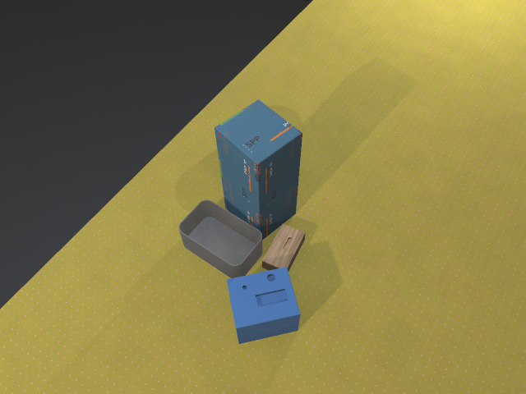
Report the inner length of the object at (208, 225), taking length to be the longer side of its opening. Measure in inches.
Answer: 4.4 inches
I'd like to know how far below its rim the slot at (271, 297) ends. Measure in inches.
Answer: 0.2 inches
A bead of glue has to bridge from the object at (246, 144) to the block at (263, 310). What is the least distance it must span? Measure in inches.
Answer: 3.1 inches
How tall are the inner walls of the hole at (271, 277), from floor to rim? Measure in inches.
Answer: 0.2 inches
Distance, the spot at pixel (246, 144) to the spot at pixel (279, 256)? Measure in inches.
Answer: 7.4 inches
